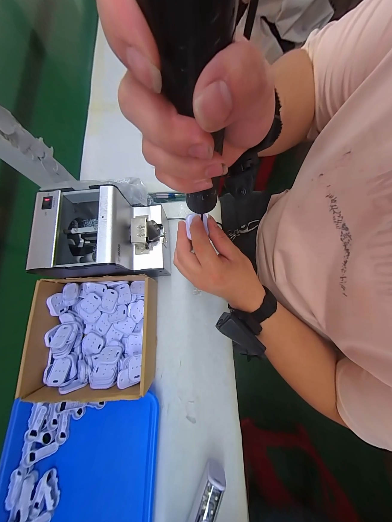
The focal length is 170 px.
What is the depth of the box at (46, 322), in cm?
31.5
